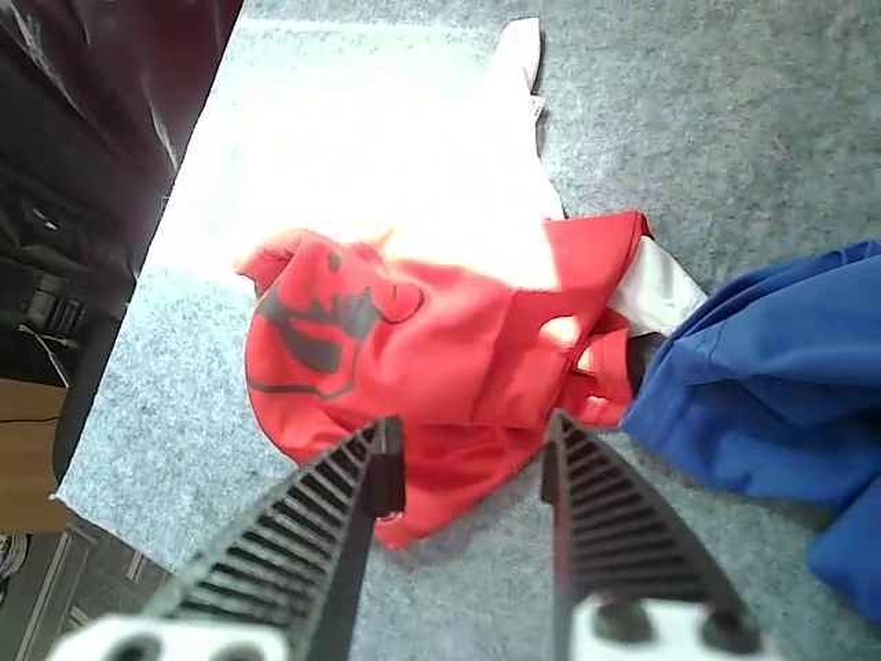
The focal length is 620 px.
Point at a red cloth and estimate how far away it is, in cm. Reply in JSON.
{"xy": [362, 336], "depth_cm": 27.2}
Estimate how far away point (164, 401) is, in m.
0.419
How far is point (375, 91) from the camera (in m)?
0.398
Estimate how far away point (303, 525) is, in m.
0.098
